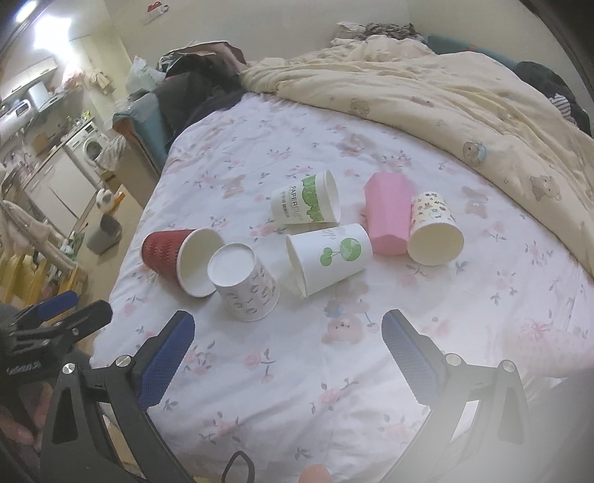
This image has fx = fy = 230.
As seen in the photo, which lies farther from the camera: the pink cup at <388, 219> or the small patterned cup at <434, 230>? the pink cup
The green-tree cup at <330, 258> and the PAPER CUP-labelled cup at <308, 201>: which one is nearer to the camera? the green-tree cup
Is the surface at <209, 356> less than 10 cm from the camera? no
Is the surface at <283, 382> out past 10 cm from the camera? yes
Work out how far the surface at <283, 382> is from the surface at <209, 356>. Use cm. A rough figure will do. 9 cm
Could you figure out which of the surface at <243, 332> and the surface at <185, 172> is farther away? the surface at <185, 172>
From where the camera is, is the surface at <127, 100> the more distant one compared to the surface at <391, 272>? yes
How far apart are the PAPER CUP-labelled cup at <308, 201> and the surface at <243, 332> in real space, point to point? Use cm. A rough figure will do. 18 cm
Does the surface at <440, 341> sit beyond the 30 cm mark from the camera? no
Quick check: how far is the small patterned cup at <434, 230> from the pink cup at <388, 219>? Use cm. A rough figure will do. 6 cm
